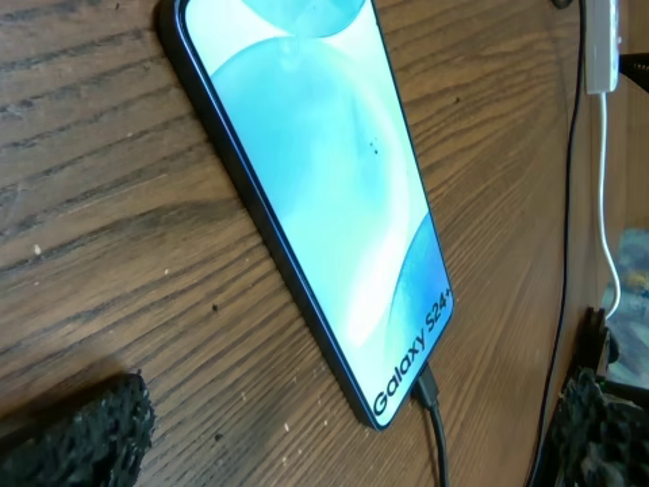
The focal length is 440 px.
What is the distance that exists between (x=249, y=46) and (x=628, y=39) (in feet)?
2.859

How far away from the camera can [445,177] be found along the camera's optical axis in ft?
0.691

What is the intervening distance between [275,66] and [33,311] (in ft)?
0.251

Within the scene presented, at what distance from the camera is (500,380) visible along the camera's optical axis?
29.4 centimetres

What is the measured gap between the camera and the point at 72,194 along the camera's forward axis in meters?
0.088

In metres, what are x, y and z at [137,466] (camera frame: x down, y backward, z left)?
(0.047, -0.096, 0.040)

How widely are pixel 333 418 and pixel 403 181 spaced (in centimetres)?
8.9

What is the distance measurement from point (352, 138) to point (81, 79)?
0.245ft

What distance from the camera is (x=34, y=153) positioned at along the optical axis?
8.3 cm

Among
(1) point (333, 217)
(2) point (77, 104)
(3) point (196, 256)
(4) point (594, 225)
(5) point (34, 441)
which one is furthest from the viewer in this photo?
(4) point (594, 225)

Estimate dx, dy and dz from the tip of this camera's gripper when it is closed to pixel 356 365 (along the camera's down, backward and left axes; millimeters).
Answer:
(8, -55, -4)

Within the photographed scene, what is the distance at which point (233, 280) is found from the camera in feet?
0.388

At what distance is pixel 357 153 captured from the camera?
0.141m

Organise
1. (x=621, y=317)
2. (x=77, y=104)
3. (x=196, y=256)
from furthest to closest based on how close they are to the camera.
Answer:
1. (x=621, y=317)
2. (x=196, y=256)
3. (x=77, y=104)

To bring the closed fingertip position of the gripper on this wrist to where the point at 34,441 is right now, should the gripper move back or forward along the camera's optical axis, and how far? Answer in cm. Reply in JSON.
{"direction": "back", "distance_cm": 2.7}

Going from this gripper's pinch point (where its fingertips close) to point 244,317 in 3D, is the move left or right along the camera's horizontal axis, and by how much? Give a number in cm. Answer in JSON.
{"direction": "left", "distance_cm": 2.9}

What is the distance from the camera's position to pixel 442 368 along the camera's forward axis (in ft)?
0.727

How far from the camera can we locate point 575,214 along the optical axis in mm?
446

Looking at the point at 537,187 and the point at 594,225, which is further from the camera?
the point at 594,225

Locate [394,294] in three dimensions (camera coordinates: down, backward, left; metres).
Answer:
(0.019, -0.164, -0.026)

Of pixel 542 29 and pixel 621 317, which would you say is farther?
pixel 621 317

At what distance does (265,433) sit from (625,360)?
116.5 cm

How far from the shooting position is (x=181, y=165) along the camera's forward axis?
0.105 m

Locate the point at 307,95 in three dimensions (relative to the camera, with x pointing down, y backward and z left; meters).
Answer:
(-0.041, -0.123, 0.004)

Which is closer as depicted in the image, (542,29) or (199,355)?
(199,355)

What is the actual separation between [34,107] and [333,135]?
74mm

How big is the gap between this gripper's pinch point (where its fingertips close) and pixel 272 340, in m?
0.042
